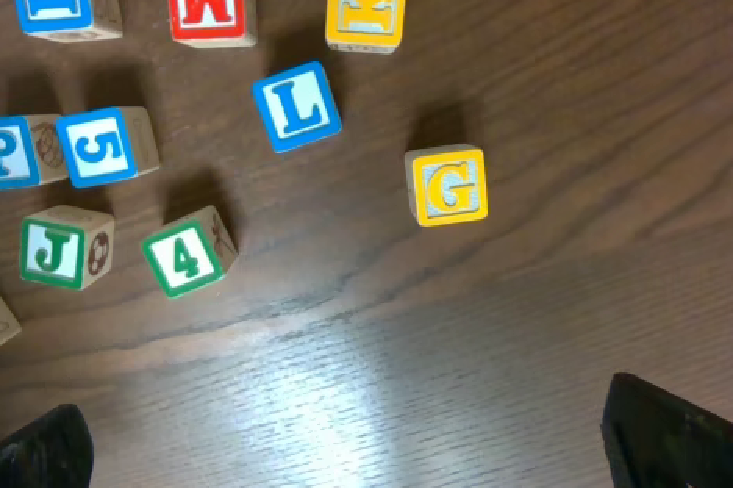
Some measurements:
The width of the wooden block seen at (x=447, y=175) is 1.3 inches.
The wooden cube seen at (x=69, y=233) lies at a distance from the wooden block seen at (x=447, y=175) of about 6.7 inches.
